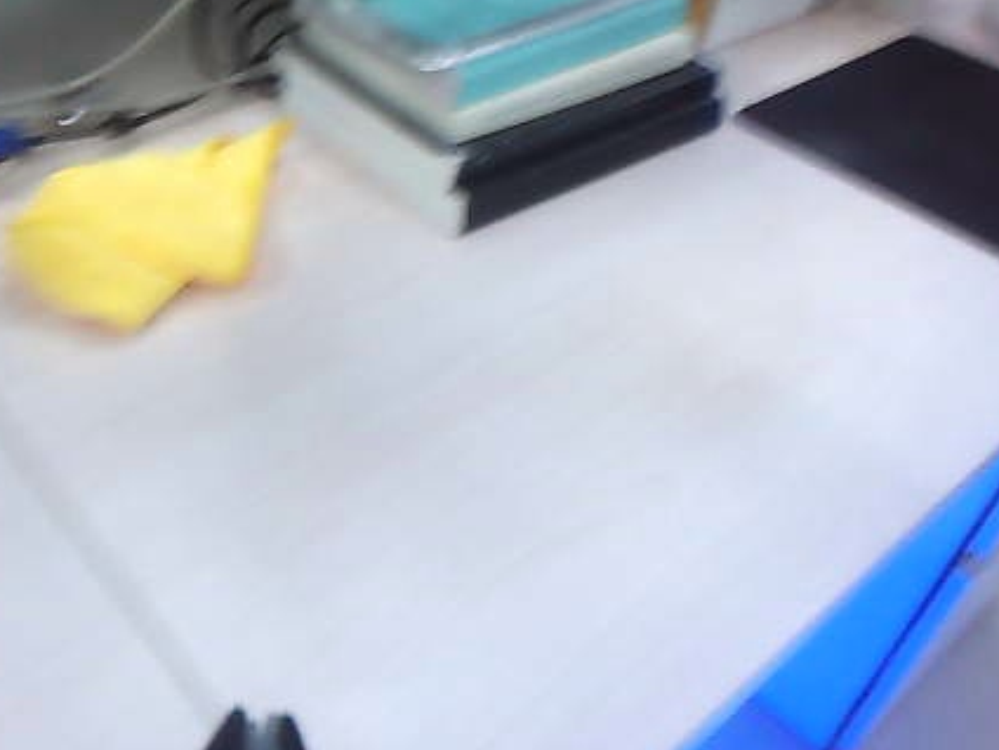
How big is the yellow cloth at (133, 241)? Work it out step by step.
Actual size ≈ 15.4 cm
Opposite edges: (21, 266), (260, 214)
Size in pixels = √((260 - 21)² + (266 - 214)²) = 245 px
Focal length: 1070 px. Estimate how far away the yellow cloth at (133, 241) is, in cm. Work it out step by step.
Depth = focal length · actual size / size in pixels = 1070 · 15.4 / 245 = 67.3 cm
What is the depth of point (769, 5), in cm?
101.9
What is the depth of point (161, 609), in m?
0.476
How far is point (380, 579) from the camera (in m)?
0.498
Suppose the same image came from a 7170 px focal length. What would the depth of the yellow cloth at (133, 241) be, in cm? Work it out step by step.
Depth = focal length · actual size / size in pixels = 7170 · 15.4 / 245 = 450.7 cm
